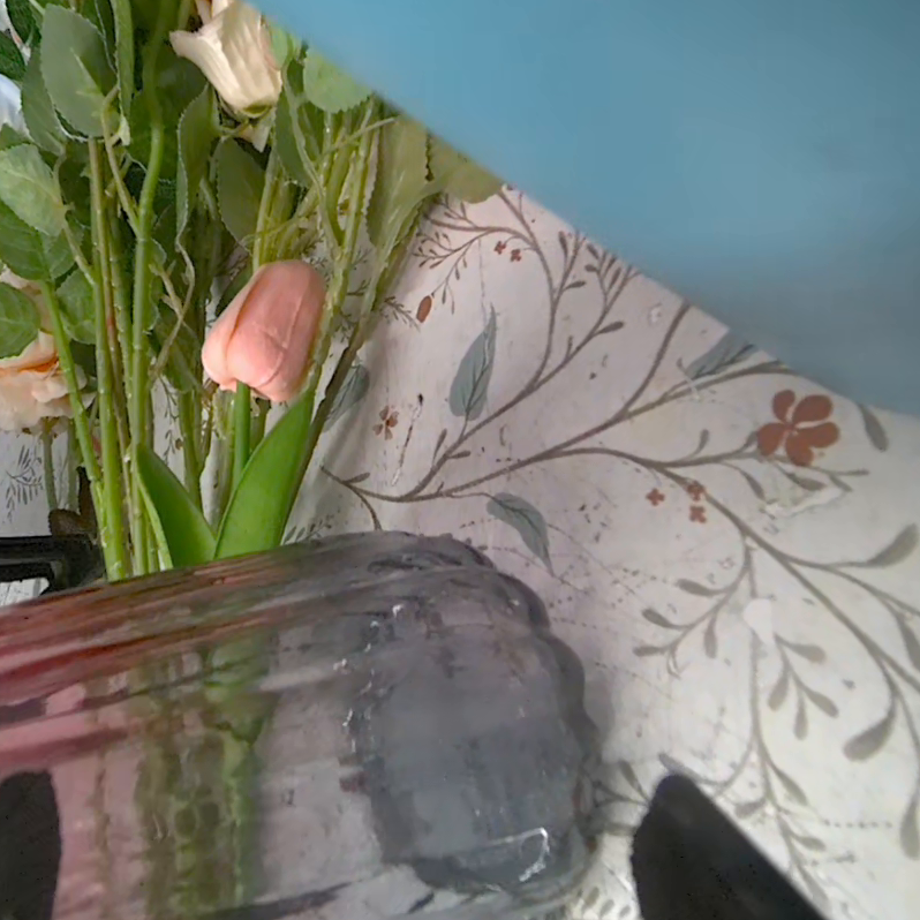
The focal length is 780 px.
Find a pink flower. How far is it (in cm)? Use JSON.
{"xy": [269, 323], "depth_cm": 24.8}
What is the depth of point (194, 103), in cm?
28.8
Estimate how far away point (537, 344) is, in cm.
22.1
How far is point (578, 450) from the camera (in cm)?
20.7
